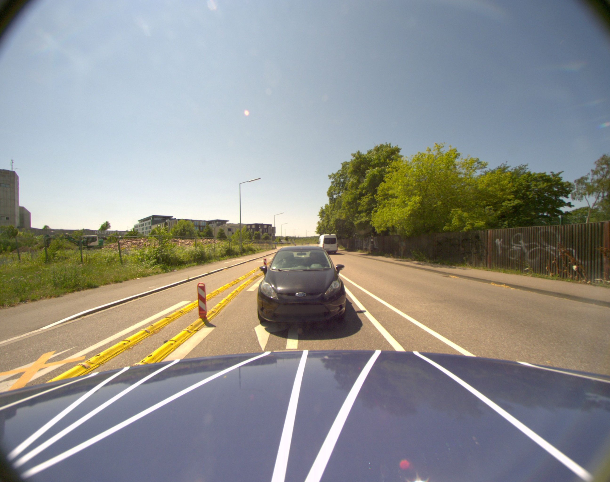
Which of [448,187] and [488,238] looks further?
[448,187]

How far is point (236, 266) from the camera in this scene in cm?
1541

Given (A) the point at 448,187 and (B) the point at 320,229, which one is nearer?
(A) the point at 448,187

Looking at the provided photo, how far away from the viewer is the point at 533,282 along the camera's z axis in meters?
8.12

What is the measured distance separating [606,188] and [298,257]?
3029 inches

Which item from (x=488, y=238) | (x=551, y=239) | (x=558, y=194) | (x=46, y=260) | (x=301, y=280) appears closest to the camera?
(x=301, y=280)

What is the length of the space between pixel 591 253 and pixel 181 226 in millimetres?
74361

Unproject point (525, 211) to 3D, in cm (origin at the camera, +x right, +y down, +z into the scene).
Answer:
(4565, -661, 4451)

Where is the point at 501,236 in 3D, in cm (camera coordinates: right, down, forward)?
(934, -33, 1023)

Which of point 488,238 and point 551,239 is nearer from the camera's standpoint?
point 551,239

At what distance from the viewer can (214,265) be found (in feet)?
51.1

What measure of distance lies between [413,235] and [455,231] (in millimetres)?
4464

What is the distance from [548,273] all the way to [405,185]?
861cm

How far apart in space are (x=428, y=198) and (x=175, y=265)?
18364 millimetres

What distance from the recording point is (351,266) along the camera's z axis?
15.0 metres

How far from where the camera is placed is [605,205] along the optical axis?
44.7 m

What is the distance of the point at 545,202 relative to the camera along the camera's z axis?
42479mm

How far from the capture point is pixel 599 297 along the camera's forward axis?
238 inches

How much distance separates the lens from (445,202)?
14190 millimetres

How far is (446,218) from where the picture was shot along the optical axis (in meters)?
13.5

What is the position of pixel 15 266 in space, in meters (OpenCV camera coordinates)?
(-18.76, 1.48, 13.81)

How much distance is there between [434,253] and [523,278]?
610 cm

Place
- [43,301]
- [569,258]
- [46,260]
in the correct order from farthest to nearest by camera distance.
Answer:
[46,260] → [569,258] → [43,301]
